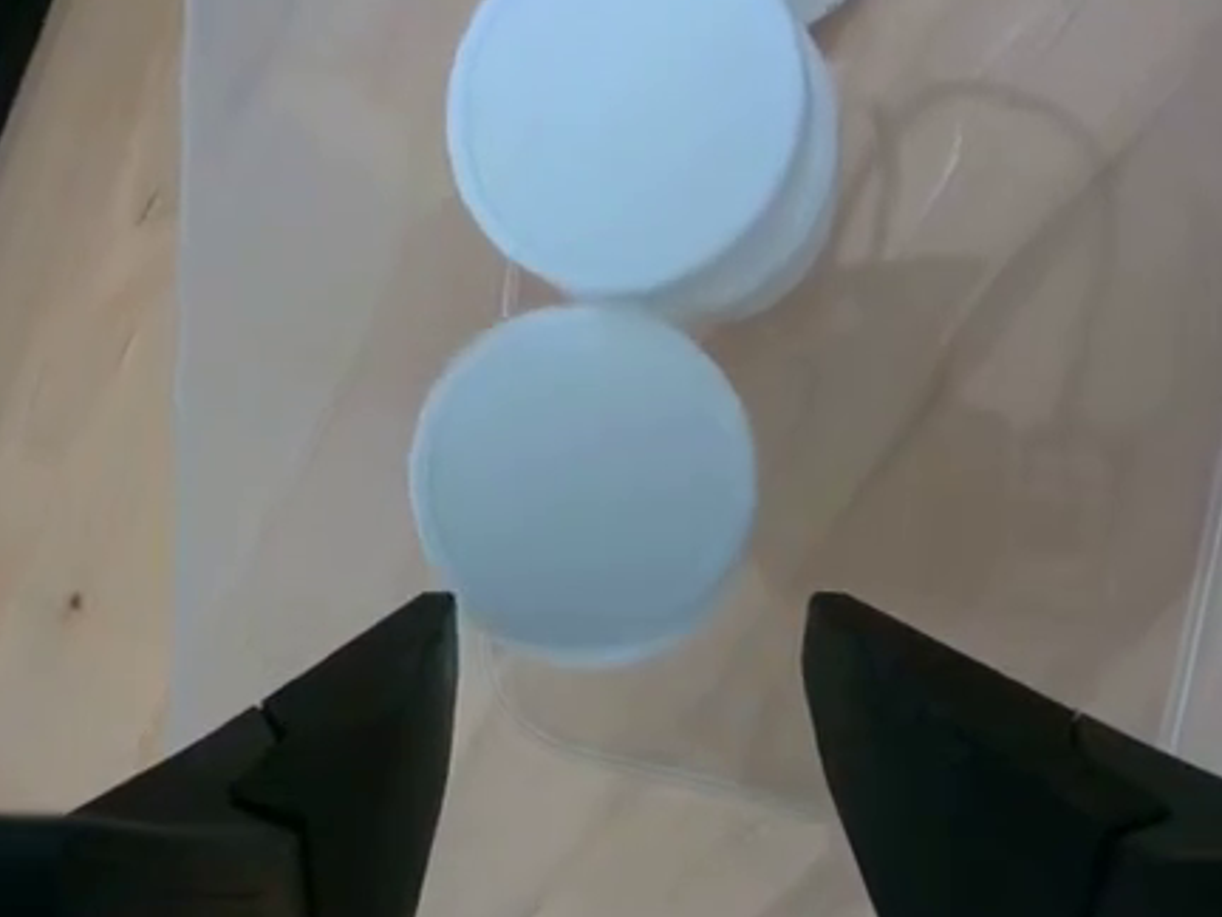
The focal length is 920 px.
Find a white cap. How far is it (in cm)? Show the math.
Location: (581, 459)
Edges: (584, 307), (584, 663)
Span in pixels = 663 - 307 = 356 px
Actual span ~ 4.0 cm
Distance from the camera = focal length * actual span / span in pixels = 920 * 4.0 / 356 = 10.3 cm
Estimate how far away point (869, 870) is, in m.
0.087
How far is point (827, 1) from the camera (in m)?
0.148
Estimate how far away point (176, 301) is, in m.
0.194
